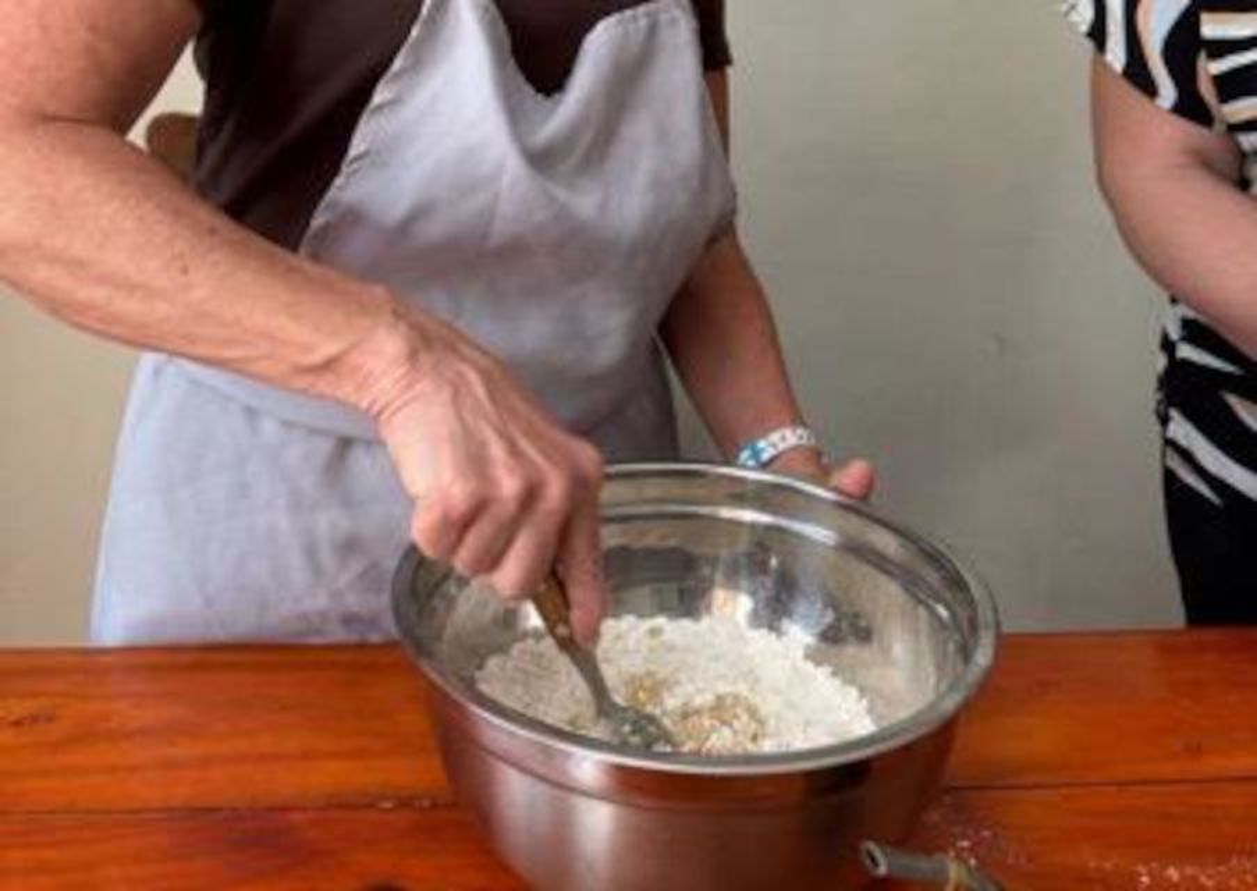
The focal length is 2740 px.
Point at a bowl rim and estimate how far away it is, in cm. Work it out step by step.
Position in the image: (739, 762)
Endpoints: (422, 670), (994, 653)
Span in pixels = sqrt((994 - 422)**2 + (670 - 653)**2) = 572 px
Physical span ~ 26.8 cm
Distance from the camera = focal length * physical span / span in pixels = 2740 * 26.8 / 572 = 128.4 cm
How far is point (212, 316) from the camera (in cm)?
135.4
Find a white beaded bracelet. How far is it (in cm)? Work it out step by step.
Position in the image: (776, 446)
Endpoints: (735, 461), (815, 433)
Span in pixels = sqrt((815 - 735)**2 + (461 - 433)**2) = 85 px
Physical span ~ 5.1 cm
Distance from the camera = focal length * physical span / span in pixels = 2740 * 5.1 / 85 = 164.4 cm
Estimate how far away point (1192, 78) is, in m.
1.756
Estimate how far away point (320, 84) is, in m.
1.525
